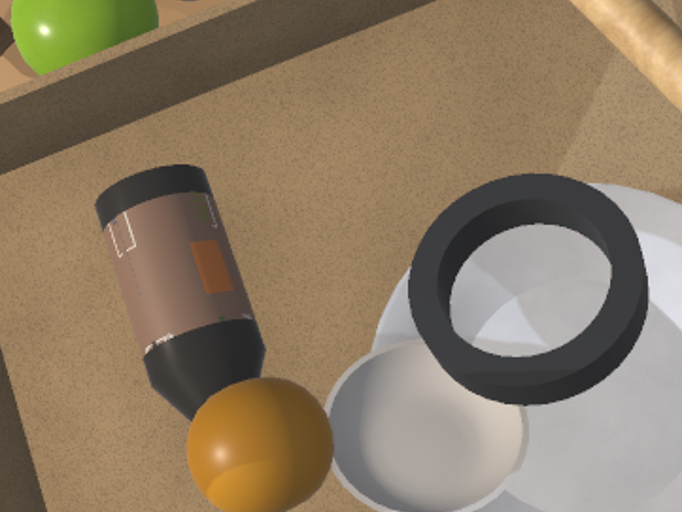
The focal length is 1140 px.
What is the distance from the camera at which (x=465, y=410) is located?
528mm

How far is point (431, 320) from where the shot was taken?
1.650 ft

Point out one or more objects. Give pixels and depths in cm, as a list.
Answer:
- bottle (180,284): 52.7 cm
- plate (635,444): 53.0 cm

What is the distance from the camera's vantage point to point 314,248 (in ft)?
1.908

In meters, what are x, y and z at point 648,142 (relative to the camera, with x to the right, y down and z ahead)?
(0.152, -0.056, 0.570)

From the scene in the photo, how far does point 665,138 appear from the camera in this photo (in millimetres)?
569

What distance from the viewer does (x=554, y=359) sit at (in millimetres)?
476

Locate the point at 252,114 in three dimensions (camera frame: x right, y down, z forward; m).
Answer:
(-0.047, -0.074, 0.603)

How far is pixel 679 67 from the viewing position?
1.629 feet

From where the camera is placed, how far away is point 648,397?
534 mm

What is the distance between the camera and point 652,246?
1.775ft
